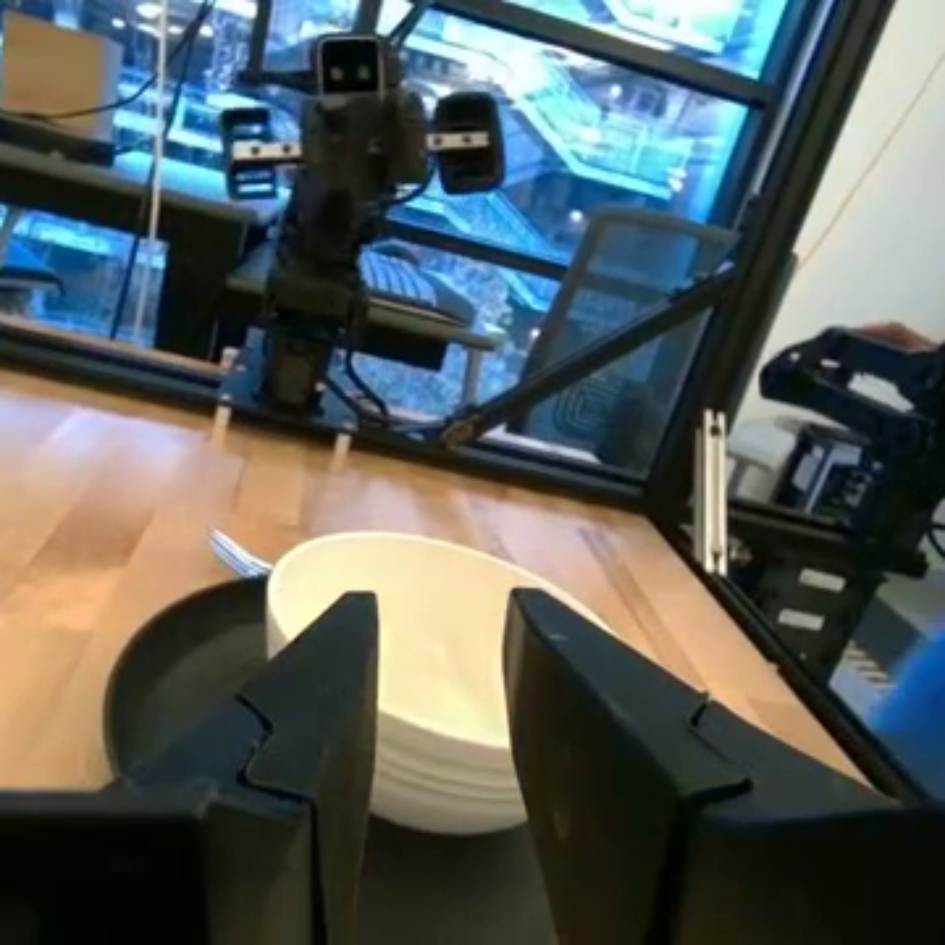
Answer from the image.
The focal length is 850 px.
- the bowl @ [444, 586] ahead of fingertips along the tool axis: 254 millimetres.
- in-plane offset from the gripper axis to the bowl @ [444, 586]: 25 millimetres right and 124 millimetres down.
